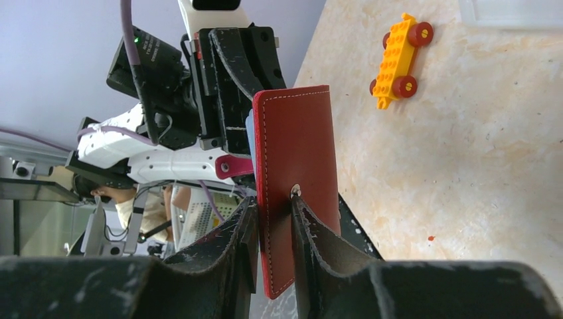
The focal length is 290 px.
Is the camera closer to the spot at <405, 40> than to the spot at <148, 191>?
yes
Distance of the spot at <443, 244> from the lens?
approx. 28.1 cm
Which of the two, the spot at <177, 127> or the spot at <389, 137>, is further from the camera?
the spot at <389, 137>
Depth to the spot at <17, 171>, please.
approx. 70.8 cm
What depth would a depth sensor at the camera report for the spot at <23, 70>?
approx. 63.9 cm
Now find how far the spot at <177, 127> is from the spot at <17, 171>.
approx. 66.5 cm
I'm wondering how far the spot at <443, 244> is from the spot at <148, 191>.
approx. 78.1 cm
